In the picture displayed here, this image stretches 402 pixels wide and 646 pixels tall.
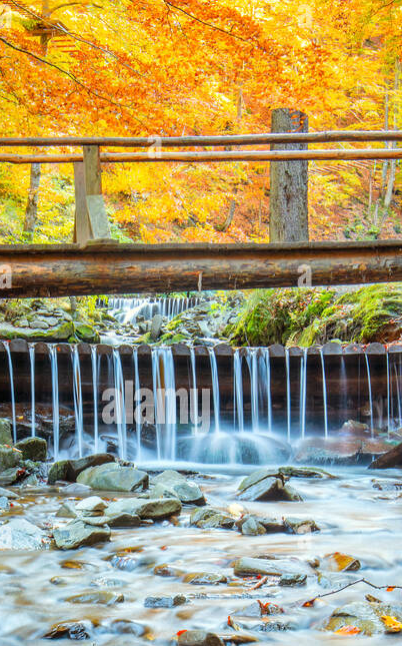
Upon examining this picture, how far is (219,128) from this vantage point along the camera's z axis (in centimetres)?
981

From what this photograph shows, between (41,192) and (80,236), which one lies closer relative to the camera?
(80,236)

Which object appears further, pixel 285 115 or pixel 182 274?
pixel 285 115

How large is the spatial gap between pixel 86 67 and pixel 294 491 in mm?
5146

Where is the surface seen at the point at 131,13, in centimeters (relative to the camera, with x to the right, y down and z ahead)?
(-67, -282, 753)

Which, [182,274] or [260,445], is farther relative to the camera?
[260,445]

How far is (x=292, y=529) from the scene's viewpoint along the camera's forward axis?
618cm

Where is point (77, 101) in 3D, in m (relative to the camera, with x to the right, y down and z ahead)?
(-1.37, -2.36, 8.61)

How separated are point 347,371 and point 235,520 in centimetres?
529

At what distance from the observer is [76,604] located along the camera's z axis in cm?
411

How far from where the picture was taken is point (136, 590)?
4.38 m

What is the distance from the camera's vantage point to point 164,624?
3.73 metres

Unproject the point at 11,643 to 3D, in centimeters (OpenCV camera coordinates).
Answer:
(-96, 161, 350)

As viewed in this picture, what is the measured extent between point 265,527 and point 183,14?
450 centimetres

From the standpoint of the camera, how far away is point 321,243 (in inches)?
347

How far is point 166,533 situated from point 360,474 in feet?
13.2

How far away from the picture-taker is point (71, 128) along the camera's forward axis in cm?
941

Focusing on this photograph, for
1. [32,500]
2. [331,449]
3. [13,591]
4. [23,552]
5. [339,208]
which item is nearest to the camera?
[13,591]

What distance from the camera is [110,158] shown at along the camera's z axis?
8176 mm

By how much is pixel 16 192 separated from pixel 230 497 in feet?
47.8

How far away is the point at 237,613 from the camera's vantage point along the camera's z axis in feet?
12.8

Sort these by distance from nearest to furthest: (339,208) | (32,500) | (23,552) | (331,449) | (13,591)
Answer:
1. (13,591)
2. (23,552)
3. (32,500)
4. (331,449)
5. (339,208)

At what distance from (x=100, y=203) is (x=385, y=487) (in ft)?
14.7
